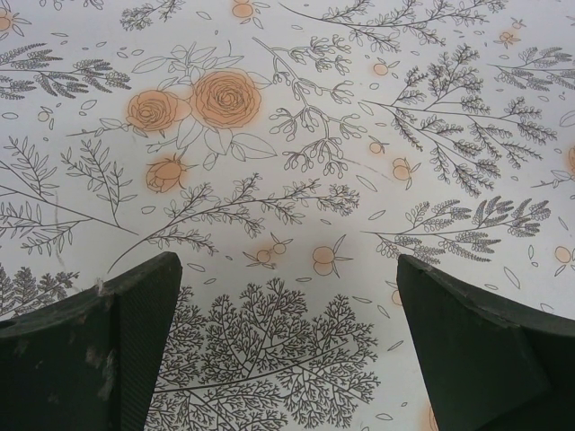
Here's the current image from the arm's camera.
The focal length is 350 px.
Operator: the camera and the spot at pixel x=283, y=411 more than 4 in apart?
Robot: yes
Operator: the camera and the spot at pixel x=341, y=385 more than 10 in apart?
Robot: no
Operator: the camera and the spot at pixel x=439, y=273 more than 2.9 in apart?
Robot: yes
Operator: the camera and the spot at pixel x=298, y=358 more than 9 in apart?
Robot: no
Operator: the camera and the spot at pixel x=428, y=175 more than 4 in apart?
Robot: yes
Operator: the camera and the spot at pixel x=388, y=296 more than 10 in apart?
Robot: no
